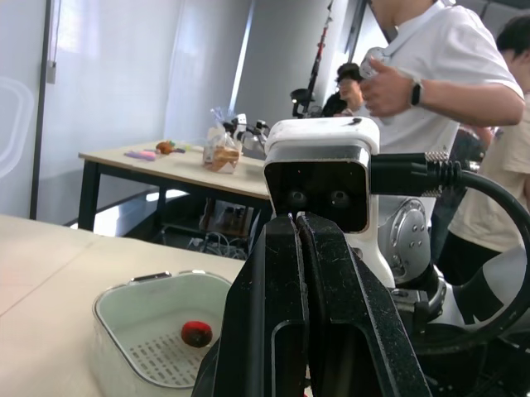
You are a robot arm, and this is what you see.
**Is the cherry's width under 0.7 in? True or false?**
false

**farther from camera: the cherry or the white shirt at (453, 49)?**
The white shirt is the more distant one.

